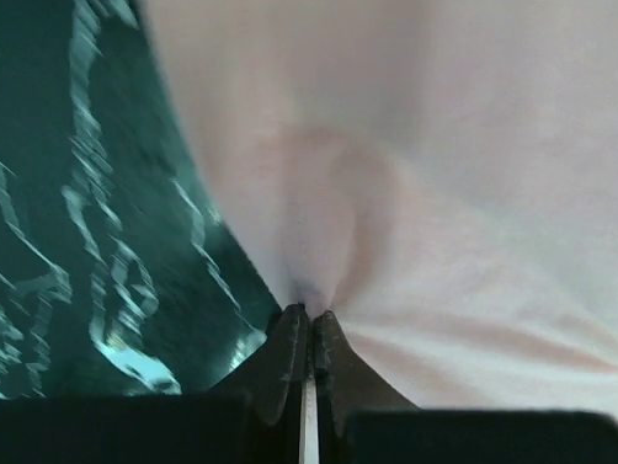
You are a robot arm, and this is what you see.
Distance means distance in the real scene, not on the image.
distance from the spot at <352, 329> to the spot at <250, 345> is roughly 4 centimeters
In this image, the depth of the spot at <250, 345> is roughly 17 centimeters.
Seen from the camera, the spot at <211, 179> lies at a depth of 14 centimeters.
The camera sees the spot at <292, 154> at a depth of 13 centimeters.
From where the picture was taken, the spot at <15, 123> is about 13 centimeters away.
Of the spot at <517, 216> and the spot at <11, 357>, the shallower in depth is the spot at <517, 216>.
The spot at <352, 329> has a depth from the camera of 16 centimeters.
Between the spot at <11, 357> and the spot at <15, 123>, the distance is 9 centimeters.
